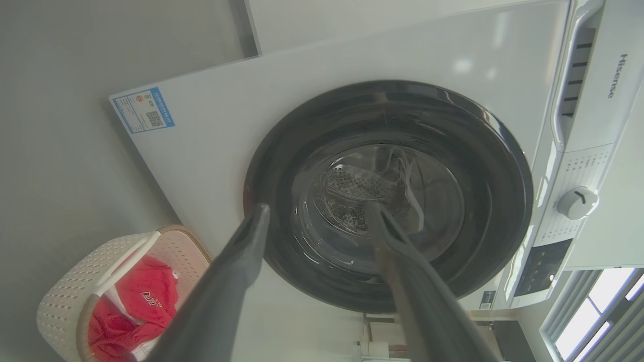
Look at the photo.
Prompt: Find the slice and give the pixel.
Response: There isn't a slice in this view.

